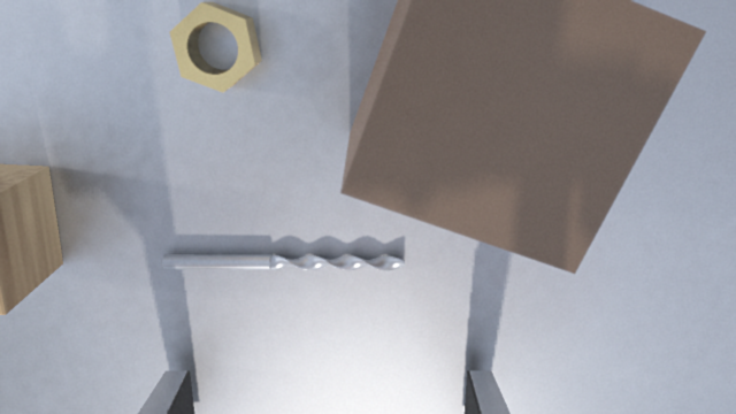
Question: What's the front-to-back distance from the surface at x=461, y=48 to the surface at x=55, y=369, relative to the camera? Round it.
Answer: 7 cm

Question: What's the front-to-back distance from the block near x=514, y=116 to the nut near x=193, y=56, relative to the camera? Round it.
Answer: 3 cm

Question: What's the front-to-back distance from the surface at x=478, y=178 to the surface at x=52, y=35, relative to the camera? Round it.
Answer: 3 cm

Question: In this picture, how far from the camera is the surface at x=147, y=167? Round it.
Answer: 14 cm

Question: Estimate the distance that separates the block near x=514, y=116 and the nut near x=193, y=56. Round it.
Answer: 7 cm

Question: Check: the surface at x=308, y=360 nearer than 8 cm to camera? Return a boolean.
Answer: false

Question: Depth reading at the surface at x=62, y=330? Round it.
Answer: 16 cm

